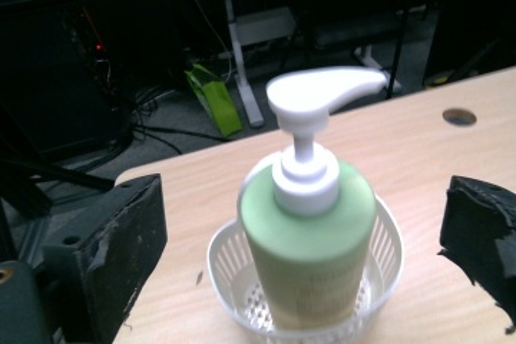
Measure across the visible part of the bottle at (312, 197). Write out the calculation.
Physical size ≈ 7.9 cm
Opposite edges: (240, 193), (374, 201)
Size in pixels = √((374 − 240)² + (201 − 193)²) = 134 px
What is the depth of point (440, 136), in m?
0.470
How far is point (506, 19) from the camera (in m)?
1.226
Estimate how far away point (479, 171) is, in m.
0.416
